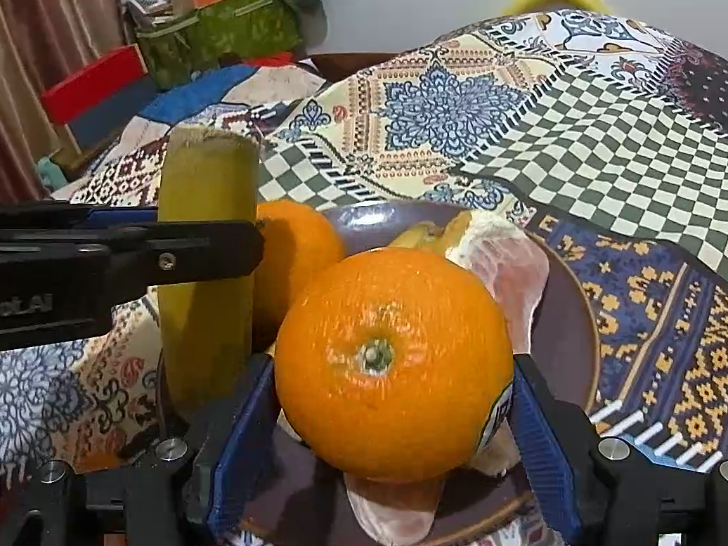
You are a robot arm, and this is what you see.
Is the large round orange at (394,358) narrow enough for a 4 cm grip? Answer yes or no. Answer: No.
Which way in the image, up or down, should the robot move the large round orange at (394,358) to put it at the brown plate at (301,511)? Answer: Down.
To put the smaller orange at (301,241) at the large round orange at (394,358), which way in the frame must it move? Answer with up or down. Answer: Down.
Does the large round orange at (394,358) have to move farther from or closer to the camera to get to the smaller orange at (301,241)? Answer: Farther.
